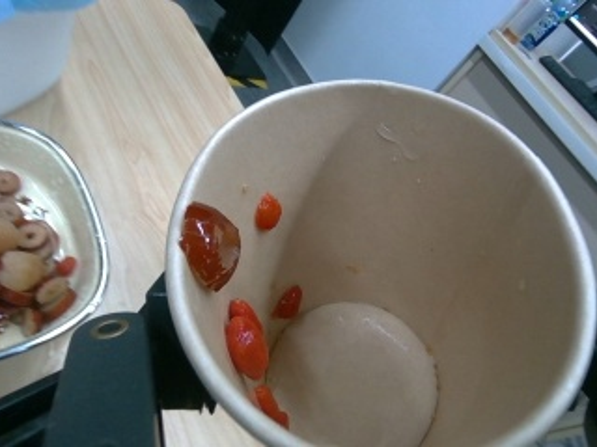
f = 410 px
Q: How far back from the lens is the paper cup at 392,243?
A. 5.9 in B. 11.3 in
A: A
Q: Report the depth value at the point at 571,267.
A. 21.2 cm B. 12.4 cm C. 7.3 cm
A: C
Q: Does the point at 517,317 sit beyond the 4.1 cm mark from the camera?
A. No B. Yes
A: B
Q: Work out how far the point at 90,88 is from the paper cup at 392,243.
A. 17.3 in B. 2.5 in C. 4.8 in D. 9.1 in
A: A
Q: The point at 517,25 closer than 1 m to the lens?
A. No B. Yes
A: A
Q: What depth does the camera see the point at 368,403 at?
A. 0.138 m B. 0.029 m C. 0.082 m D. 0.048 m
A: A
